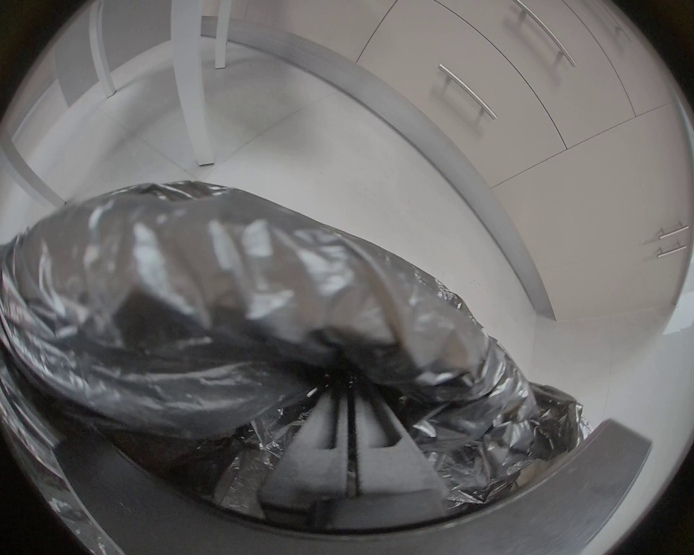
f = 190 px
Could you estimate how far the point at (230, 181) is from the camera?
0.246 meters

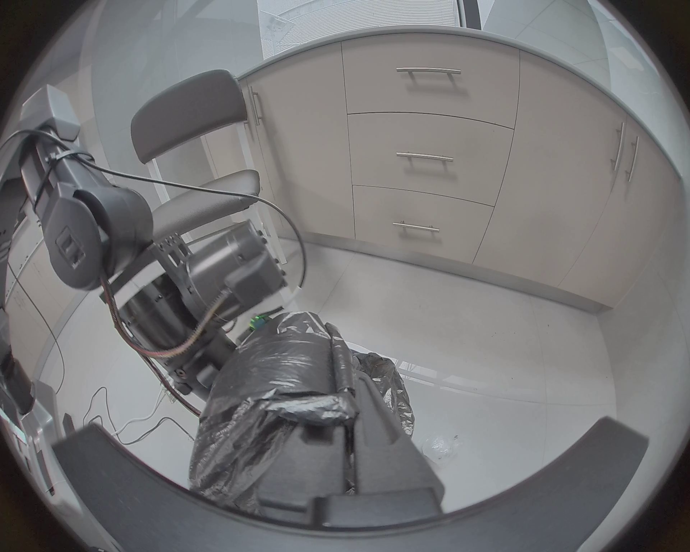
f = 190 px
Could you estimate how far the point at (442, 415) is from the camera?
0.371 meters

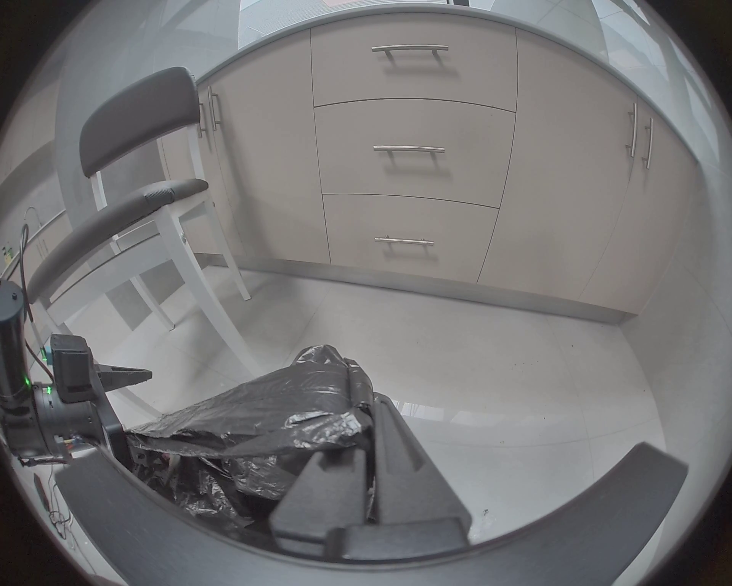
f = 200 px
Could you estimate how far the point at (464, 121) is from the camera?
0.301 meters

